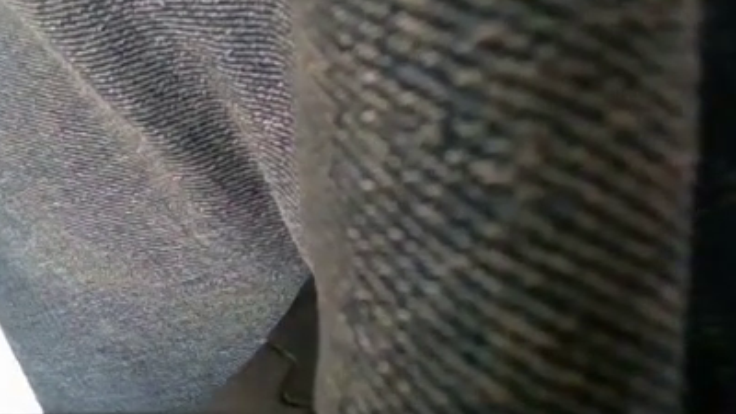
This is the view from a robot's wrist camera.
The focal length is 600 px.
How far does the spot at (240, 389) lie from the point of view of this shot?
about 6.1 cm
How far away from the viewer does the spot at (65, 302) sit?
about 16.9 cm
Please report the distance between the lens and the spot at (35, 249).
about 17.0 cm
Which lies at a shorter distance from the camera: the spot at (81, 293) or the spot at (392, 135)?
the spot at (392, 135)
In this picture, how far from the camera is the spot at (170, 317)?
about 15.4 cm
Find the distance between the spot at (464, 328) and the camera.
about 5.6 cm
